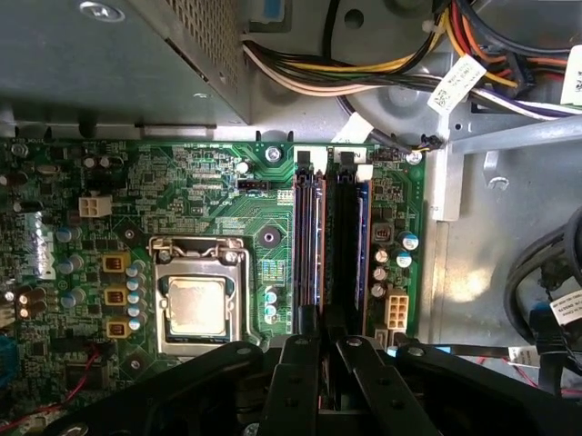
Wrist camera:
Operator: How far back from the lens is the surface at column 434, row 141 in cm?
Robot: 18.2
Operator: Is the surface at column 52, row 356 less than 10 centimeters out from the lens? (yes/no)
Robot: no
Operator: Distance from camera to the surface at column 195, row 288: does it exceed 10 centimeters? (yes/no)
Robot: yes
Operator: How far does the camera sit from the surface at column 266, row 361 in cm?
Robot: 11.3
